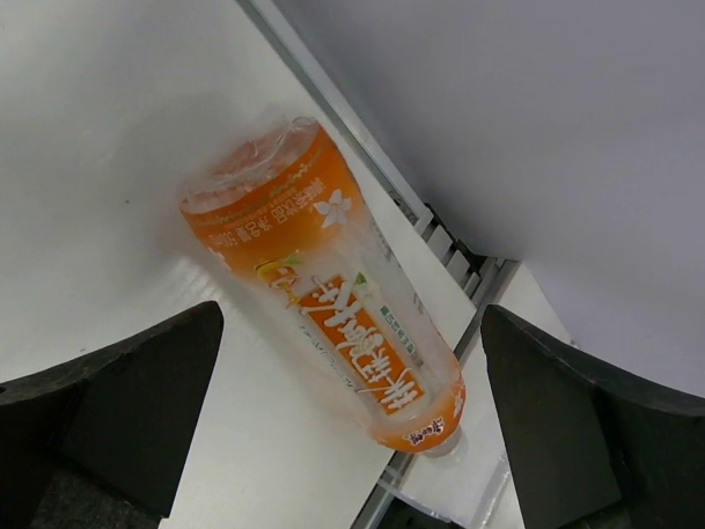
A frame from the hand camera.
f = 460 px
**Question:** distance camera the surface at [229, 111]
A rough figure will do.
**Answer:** Approx. 20 cm

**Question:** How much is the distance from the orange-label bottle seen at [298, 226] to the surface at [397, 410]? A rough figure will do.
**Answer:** Approx. 11 cm

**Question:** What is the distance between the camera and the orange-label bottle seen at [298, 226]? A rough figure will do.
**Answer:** Approx. 16 cm

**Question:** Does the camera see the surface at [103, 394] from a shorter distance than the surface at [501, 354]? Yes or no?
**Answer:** Yes

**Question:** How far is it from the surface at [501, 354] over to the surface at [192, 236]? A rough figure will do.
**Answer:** Approx. 14 cm

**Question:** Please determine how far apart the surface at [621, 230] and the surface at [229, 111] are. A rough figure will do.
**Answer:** Approx. 22 cm

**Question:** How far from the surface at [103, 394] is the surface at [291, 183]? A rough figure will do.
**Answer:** Approx. 9 cm

